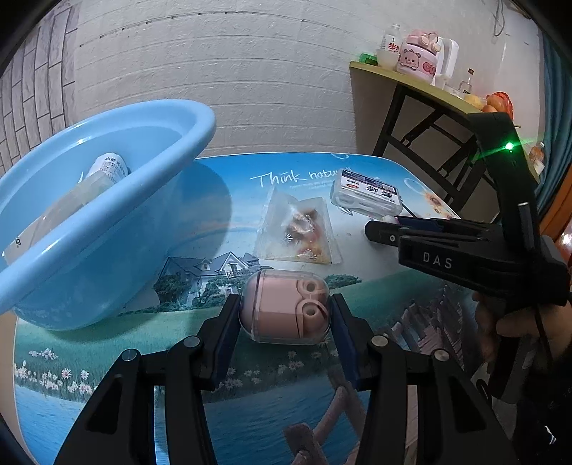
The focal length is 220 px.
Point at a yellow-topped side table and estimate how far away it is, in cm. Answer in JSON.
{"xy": [411, 82], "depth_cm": 36.9}
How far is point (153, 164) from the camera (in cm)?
6.6
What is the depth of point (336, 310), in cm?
10.1
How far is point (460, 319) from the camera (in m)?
0.148
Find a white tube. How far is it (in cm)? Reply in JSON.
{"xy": [107, 168], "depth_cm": 15.3}
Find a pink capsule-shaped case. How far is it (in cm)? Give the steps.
Pixel: (279, 311)
Edge pixels: (242, 304), (327, 310)
Size in pixels = √((327 − 242)² + (310 − 304)²) = 85 px
Actual size ≈ 4.3 cm
Distance = focal length × actual size / size in pixels = 220 × 4.3 / 85 = 11.1 cm
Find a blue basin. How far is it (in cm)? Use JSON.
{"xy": [171, 150], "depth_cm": 7.5}
